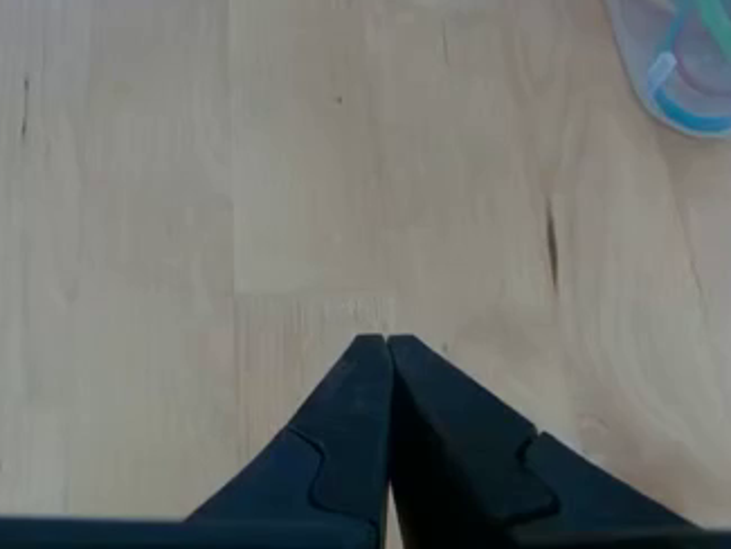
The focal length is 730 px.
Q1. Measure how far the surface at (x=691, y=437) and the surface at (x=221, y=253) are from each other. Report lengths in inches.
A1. 5.6 inches.

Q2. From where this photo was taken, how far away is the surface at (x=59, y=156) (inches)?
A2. 8.6 inches.

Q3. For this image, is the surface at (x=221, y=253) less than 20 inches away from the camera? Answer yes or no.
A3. Yes.

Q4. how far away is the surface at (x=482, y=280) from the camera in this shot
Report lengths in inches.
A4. 8.7 inches.

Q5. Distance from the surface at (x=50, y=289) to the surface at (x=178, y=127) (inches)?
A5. 2.5 inches.

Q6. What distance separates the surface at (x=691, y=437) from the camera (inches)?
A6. 8.4 inches.

